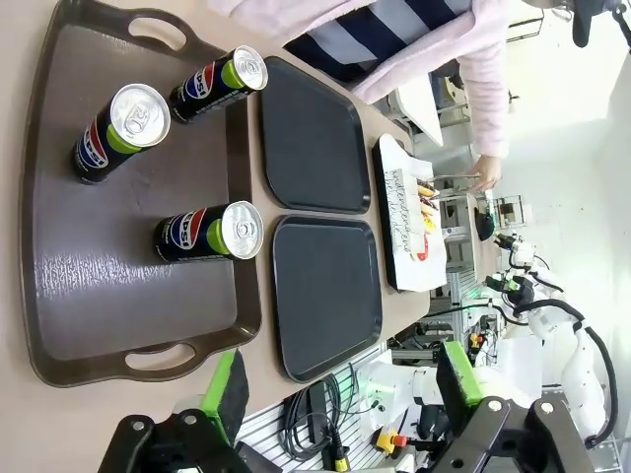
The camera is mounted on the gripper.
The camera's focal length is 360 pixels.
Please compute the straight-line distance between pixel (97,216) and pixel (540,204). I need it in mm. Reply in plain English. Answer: Approximately 4175 mm.
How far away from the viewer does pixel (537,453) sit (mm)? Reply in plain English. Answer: Maybe 75 mm.
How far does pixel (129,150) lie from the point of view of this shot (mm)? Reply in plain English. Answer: Roughly 234 mm from the viewpoint.
